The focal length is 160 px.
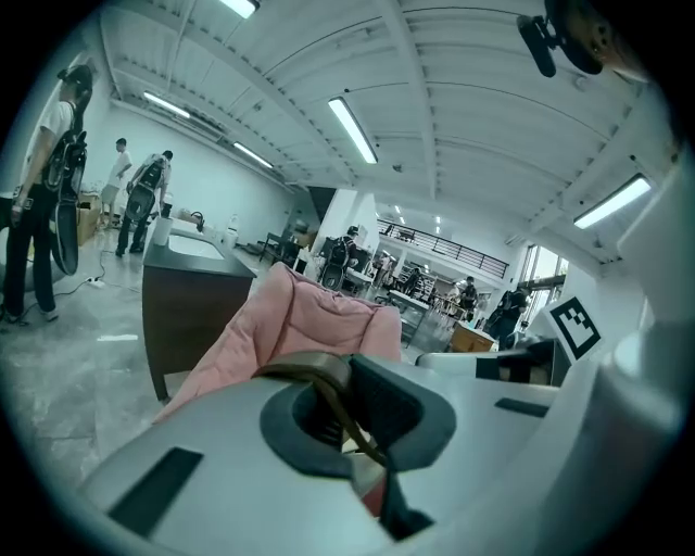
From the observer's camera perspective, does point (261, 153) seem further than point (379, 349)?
Yes

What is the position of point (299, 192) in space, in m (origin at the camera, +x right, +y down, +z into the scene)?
(-1.459, -2.543, 4.512)

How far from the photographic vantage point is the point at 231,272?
2.042 ft

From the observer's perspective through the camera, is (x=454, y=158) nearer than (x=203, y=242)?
No

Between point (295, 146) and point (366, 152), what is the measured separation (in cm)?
195.2

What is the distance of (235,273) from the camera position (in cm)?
62.6

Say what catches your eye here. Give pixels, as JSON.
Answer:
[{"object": "brown strap", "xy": [318, 371]}]

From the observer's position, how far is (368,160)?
7.223ft

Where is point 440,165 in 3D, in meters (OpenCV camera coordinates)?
(1.403, -1.691, 2.005)

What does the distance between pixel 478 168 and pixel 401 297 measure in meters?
2.296

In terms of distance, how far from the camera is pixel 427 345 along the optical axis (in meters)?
2.641

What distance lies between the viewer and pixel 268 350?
0.539 metres

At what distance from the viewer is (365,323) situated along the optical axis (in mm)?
717

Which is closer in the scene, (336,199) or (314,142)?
(314,142)

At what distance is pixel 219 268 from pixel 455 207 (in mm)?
3404

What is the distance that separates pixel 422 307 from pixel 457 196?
2142 millimetres

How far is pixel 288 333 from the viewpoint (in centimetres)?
61.5

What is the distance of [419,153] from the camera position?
1.985 meters
